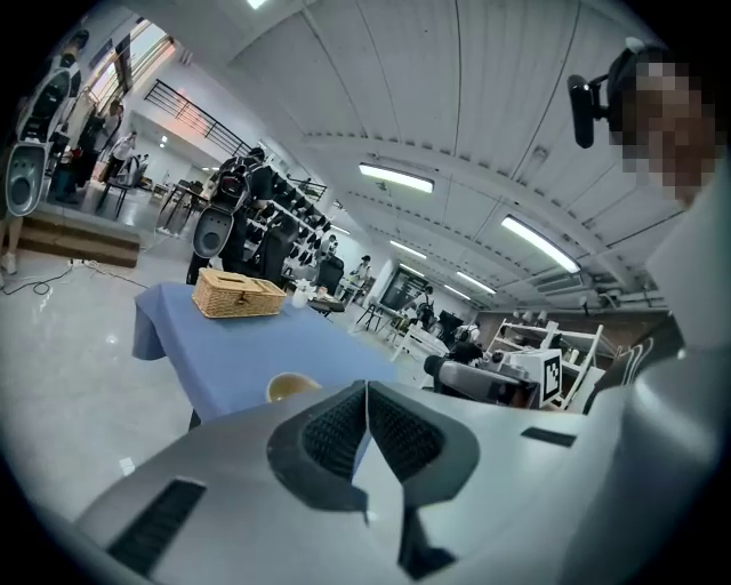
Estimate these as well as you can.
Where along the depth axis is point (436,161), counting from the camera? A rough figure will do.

172 centimeters

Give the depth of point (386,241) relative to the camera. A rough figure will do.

471 centimeters

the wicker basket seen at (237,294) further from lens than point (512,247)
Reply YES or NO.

NO

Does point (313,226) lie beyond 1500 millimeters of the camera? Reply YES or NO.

YES

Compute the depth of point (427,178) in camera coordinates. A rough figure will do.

191 centimeters

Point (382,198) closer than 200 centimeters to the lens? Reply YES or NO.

NO

